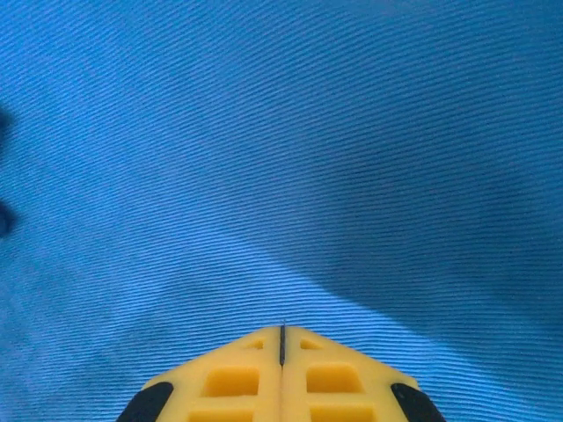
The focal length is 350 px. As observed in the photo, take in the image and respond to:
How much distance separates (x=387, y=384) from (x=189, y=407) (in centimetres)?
3.5

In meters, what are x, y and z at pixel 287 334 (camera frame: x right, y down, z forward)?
(0.001, 0.029, 0.084)

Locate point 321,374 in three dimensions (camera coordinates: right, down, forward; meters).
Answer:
(0.008, 0.033, 0.071)

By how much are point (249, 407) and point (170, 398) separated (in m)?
0.014

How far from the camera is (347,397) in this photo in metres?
0.059

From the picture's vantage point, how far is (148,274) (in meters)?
0.146

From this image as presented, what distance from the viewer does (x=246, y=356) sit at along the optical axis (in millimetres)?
74

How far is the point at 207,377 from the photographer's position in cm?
6.8

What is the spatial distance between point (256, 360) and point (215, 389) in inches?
0.40

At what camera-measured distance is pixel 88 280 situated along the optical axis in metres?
0.155

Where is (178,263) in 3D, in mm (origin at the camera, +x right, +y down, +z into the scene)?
(-42, 20, 140)

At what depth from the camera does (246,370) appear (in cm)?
7.1

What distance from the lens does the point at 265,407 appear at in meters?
0.057

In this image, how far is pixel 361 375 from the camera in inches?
2.61

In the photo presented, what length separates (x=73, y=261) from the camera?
0.157 m
